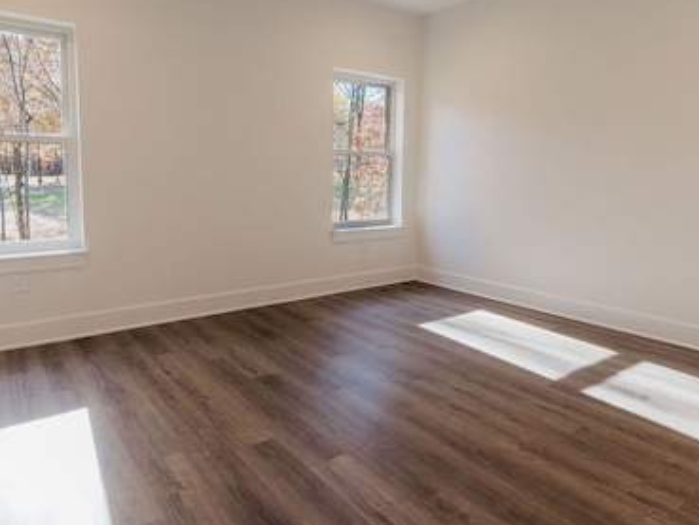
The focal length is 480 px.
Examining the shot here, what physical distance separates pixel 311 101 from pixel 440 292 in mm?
2184

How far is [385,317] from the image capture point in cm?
393

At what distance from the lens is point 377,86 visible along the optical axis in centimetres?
482

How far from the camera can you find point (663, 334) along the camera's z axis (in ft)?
11.4

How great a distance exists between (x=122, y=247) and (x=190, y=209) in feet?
1.83

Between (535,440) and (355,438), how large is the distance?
2.57ft

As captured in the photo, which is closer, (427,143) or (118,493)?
(118,493)

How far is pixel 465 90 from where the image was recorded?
450cm

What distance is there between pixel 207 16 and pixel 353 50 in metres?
1.43

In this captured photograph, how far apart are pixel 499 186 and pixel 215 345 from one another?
9.18ft

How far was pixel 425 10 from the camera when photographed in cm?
461

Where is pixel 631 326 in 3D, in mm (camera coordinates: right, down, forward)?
(2040, 441, 3642)

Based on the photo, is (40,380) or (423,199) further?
(423,199)

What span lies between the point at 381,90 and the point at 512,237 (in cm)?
199

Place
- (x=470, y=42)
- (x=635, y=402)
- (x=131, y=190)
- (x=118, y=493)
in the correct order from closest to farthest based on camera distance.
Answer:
(x=118, y=493) < (x=635, y=402) < (x=131, y=190) < (x=470, y=42)

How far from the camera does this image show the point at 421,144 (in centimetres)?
500

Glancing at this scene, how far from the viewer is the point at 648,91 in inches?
131

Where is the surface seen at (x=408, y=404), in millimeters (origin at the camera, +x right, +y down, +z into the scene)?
(288, 694, 2521)

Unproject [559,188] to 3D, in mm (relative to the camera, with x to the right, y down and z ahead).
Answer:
(1700, -622, 3930)

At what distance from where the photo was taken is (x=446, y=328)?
144 inches

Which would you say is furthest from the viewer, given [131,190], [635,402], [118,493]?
[131,190]

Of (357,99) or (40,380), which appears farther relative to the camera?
(357,99)

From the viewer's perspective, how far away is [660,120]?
331 cm
